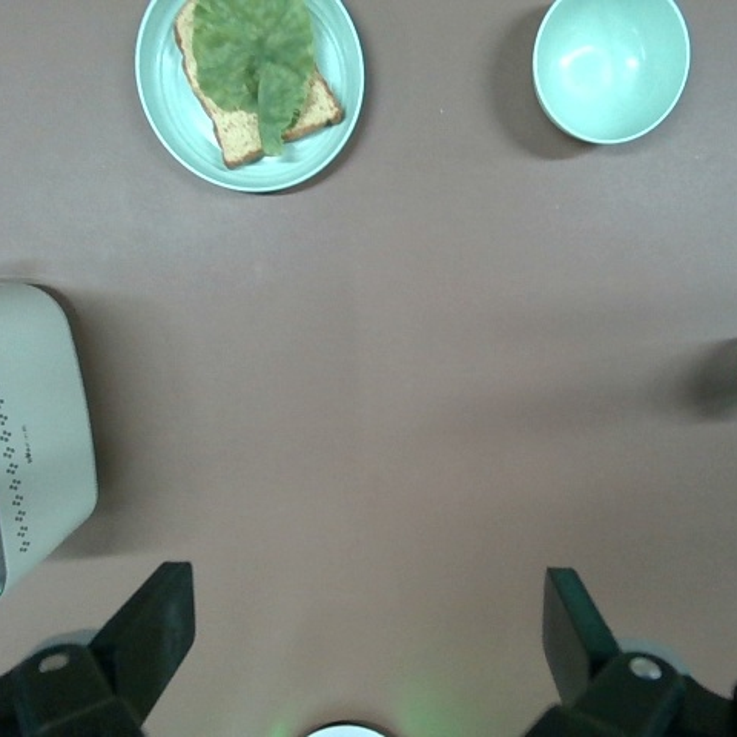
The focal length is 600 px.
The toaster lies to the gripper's left.
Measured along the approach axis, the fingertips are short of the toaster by 283 millimetres.
